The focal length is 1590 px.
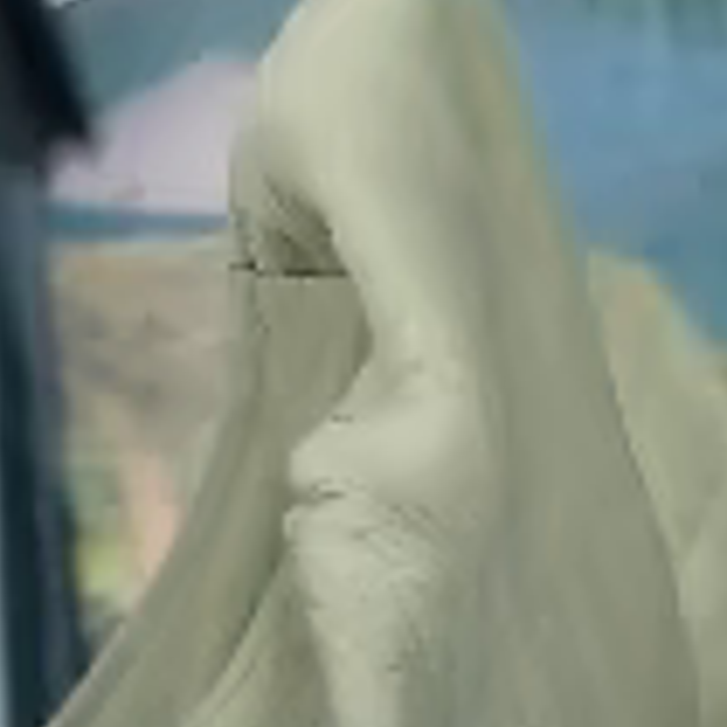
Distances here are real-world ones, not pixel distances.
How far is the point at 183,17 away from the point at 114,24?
5.2cm

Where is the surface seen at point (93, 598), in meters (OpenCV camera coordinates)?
(-0.103, 0.090, 0.602)

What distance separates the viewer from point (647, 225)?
0.67 metres

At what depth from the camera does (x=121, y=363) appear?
72.7 centimetres

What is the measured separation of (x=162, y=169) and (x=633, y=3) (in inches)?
10.02

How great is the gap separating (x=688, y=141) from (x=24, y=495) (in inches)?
12.83

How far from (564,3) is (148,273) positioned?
261 mm

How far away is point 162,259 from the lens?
2.580 ft

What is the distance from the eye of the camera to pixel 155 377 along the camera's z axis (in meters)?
0.71

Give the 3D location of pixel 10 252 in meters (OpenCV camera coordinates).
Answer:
(-0.183, -0.057, 0.842)

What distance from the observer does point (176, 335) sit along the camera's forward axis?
2.397 feet

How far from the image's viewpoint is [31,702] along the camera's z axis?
22.32 inches

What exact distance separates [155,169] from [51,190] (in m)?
0.06

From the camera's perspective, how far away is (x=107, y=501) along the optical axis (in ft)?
2.13

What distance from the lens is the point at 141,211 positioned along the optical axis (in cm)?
83.2

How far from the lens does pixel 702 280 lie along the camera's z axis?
632 mm

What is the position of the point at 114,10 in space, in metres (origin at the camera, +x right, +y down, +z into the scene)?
(-0.157, -0.220, 1.047)
